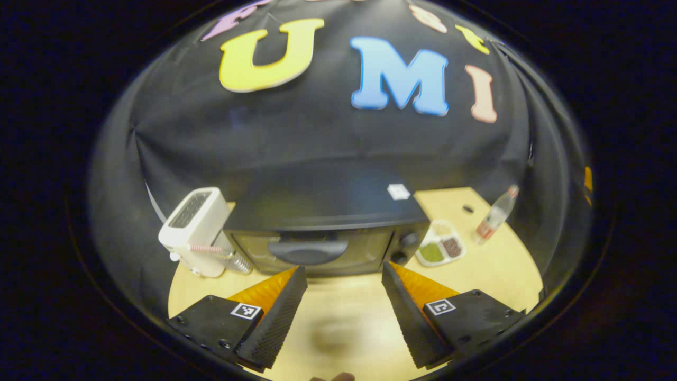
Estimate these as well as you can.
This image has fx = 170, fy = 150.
> Which is nearer to the camera, would you say: the door handle at pixel (307, 251) or the black electric oven at pixel (322, 207)?
the door handle
> Find out if pixel (325, 316) is farther than 100 millimeters from the camera
yes
> quick q: pixel (209, 161) under 690 millimeters from the cam?
yes
> What is the true 3D distance from the door handle at pixel (307, 251) to the black electric oven at pixel (322, 207)? Use mm.
around 85 millimeters
> distance camera pixel (321, 191)
Use mm.
around 304 millimeters
> What's the distance from my viewpoint to pixel (292, 261)? Use mm.
around 209 millimeters
> camera-to-pixel (382, 83) minus camera-to-pixel (327, 308)? Use mm.
around 123 millimeters
> How far apart, point to point, are pixel (321, 191) and pixel (292, 261)? Use mm.
around 149 millimeters
